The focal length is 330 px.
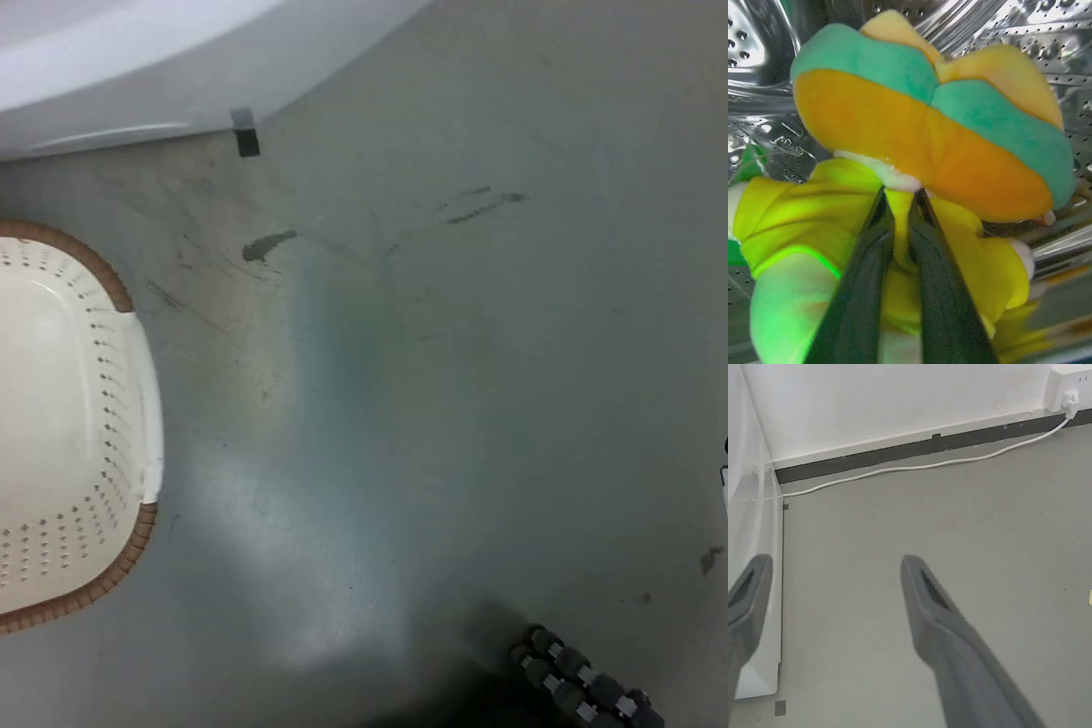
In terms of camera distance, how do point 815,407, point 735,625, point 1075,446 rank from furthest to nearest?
point 1075,446
point 815,407
point 735,625

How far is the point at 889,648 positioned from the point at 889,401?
0.518m

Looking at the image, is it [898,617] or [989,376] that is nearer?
[898,617]

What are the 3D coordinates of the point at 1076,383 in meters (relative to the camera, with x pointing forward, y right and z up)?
(0.806, 0.355, 0.356)

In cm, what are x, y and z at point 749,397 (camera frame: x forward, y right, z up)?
(58.2, -31.0, 29.6)

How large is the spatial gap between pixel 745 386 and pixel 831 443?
236 mm

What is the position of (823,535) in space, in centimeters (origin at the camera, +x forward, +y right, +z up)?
(66.7, -18.1, 2.2)

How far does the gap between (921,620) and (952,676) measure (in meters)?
0.017

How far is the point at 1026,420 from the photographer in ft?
2.759

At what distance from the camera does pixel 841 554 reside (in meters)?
0.634

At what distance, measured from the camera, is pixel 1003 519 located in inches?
27.42

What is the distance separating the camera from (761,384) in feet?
2.024

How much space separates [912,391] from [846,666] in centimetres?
57.5

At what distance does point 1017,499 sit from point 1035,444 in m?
0.211

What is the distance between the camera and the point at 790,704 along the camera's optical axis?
44.2 cm

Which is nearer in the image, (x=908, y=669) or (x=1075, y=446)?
(x=908, y=669)

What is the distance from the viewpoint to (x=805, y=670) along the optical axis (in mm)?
477

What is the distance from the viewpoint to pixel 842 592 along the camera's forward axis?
57.6 centimetres

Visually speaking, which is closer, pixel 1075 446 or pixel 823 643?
pixel 823 643

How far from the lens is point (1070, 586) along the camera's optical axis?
1.963ft

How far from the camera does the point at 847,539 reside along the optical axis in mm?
659

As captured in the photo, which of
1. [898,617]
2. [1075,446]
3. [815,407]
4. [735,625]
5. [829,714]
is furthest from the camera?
[1075,446]

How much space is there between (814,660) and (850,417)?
0.523 metres
